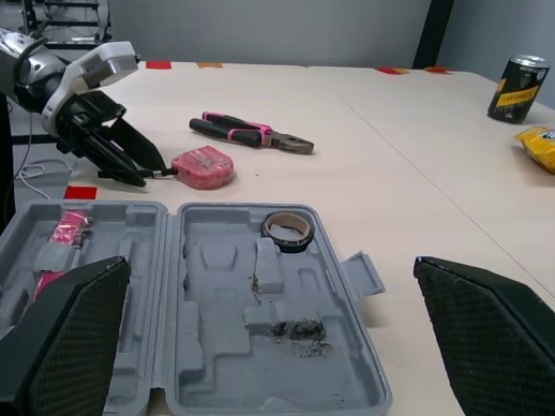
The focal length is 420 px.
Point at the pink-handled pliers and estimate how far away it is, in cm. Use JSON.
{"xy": [213, 124], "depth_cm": 51.1}
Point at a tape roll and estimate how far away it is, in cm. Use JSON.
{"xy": [285, 227], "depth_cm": 35.8}
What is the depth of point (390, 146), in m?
0.532
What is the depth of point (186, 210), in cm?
35.6
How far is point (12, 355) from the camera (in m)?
0.062
